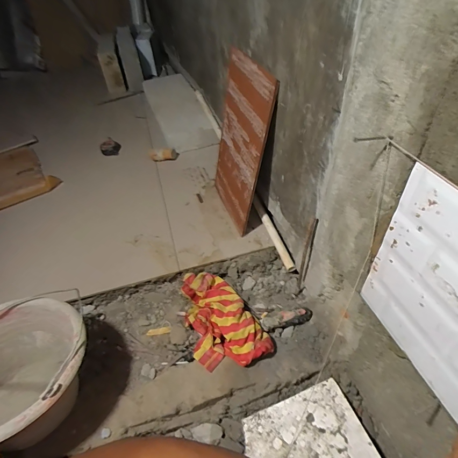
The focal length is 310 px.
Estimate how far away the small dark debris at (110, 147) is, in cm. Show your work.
Edge pixels: (99, 146), (121, 146)
Physical size ≈ 8.1 cm
Size in pixels = 121 - 99 = 22 px
Distance from the camera = focal length × physical size / size in pixels = 310 × 8.1 / 22 = 114.1 cm
